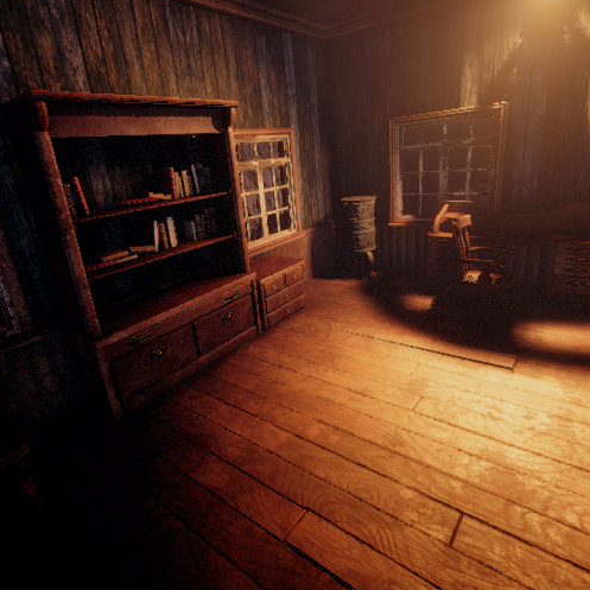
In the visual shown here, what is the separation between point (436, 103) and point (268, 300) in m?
3.71

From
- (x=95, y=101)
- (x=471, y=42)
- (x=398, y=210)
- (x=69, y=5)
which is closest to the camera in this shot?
(x=95, y=101)

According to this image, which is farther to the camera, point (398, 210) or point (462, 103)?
point (398, 210)

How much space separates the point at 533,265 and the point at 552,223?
2.08ft

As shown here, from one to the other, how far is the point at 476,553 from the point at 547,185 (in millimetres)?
4606

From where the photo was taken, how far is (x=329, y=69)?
6098 millimetres

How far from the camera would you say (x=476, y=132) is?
1444 centimetres

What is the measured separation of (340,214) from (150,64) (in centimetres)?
404

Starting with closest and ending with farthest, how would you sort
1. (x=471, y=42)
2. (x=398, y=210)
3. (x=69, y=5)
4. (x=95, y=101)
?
(x=95, y=101), (x=69, y=5), (x=471, y=42), (x=398, y=210)

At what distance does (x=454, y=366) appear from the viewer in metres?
3.81

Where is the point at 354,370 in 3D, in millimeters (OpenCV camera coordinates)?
(579, 747, 3851)

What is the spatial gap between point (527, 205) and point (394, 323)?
98.0 inches

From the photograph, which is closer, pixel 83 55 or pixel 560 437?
pixel 560 437

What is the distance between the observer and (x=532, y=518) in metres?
2.31

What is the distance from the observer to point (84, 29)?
3160 millimetres

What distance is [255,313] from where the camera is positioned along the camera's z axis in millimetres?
4672

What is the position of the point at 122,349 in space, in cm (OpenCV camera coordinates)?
(-152, 48, 330)

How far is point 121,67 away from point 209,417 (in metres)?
3.39

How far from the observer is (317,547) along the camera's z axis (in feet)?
7.20

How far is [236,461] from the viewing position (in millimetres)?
2847

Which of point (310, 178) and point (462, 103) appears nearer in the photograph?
point (462, 103)

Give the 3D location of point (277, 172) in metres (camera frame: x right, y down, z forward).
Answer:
(-0.69, -4.59, 13.96)

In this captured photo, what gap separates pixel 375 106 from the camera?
5.88 m
